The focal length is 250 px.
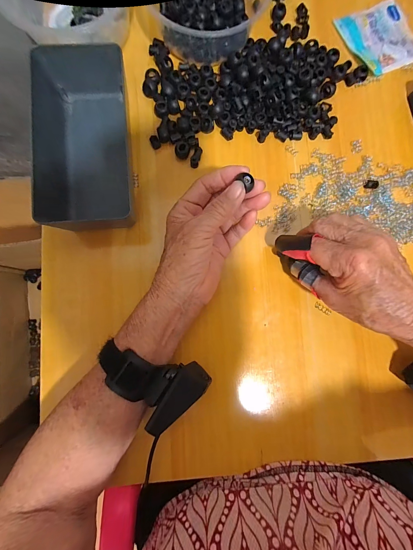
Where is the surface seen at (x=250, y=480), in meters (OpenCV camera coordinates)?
(0.046, 0.212, 0.254)

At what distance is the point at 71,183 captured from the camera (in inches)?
10.85

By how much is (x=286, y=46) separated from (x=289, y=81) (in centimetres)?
6.1

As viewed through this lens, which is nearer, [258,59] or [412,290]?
[412,290]

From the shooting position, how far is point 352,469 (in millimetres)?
263

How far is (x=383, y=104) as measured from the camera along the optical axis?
318 millimetres

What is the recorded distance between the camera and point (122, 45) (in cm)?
30.0

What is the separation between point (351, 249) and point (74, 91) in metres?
0.343

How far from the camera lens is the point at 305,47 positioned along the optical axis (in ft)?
1.013

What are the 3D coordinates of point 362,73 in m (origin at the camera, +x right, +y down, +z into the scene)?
(0.193, -0.251, 0.306)

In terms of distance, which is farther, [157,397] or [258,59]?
[258,59]

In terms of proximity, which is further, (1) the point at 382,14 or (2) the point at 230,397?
(1) the point at 382,14

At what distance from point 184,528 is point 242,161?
37.4 cm

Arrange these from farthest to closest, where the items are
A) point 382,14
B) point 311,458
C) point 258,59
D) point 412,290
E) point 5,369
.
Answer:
1. point 5,369
2. point 382,14
3. point 258,59
4. point 311,458
5. point 412,290

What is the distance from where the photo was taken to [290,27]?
31.2 cm

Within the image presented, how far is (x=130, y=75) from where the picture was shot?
0.299 m

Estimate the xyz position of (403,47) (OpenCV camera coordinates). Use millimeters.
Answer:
(254, -294, 318)

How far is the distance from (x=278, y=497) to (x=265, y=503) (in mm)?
14

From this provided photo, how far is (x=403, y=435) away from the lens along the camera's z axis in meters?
0.274

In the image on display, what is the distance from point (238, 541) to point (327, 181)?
0.361 m

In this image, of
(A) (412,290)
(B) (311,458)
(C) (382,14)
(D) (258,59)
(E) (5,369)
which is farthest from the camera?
(E) (5,369)

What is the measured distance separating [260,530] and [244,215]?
0.905ft

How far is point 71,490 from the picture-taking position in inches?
7.58
